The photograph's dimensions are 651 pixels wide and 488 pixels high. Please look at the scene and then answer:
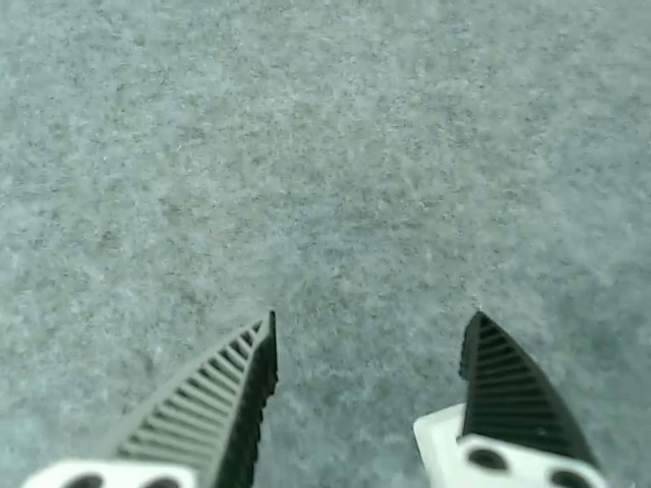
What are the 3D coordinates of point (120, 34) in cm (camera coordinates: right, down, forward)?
(-11.6, -12.0, 26.2)

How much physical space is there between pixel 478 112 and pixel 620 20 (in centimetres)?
14.5

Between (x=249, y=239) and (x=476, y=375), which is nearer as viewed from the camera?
(x=476, y=375)

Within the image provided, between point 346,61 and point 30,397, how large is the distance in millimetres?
230

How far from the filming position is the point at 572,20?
0.306m

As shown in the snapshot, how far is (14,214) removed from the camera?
0.210 m

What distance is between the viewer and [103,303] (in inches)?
7.74

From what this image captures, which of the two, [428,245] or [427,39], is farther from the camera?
[427,39]

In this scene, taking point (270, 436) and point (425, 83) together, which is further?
point (425, 83)

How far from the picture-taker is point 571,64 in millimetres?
289

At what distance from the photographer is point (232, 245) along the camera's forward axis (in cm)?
21.4

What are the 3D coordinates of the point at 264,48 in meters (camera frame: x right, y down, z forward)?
(-0.034, -0.115, 0.269)

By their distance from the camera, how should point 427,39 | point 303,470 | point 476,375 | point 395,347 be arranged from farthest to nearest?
point 427,39 → point 395,347 → point 303,470 → point 476,375

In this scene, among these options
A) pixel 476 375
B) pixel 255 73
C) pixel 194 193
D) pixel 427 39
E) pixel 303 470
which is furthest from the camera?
pixel 427 39

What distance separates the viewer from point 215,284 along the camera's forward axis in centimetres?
20.5

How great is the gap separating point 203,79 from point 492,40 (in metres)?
0.181

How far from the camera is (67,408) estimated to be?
0.178 meters

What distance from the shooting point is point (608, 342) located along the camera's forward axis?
0.700ft

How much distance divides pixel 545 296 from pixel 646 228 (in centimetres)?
7.6

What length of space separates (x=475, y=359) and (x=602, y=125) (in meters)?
0.237

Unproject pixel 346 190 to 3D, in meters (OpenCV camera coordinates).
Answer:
(0.011, -0.028, 0.234)

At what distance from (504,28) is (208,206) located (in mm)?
223

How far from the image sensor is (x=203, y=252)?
211mm
